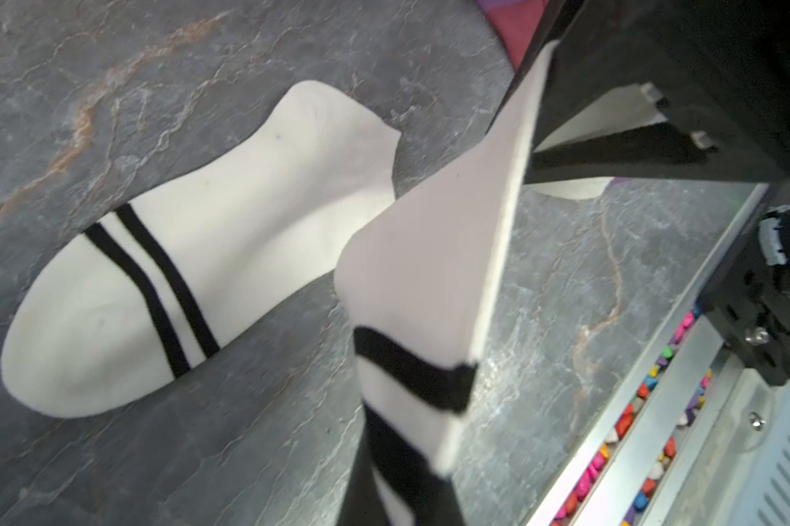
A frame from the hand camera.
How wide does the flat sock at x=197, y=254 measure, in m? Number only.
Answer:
0.078
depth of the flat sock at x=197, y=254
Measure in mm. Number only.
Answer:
186
